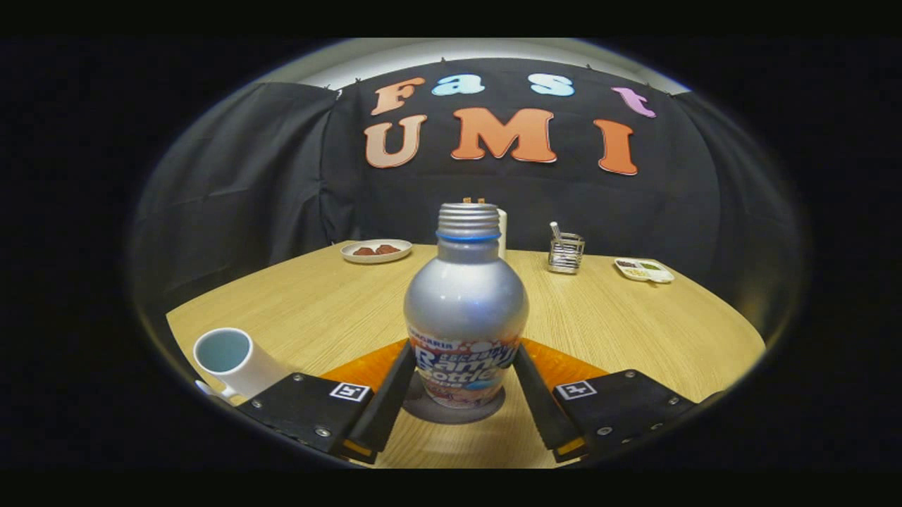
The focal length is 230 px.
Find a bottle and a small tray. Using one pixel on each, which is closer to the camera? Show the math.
Bottle: pixel (465, 298), depth: about 10.0 cm
Small tray: pixel (640, 270), depth: about 46.6 cm
Compare the depths: 10.0 < 46.6
Closer: bottle
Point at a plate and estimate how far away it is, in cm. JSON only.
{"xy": [364, 259], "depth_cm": 56.3}
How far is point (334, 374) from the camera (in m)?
0.086
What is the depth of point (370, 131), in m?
0.784
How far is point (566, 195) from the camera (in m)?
0.680
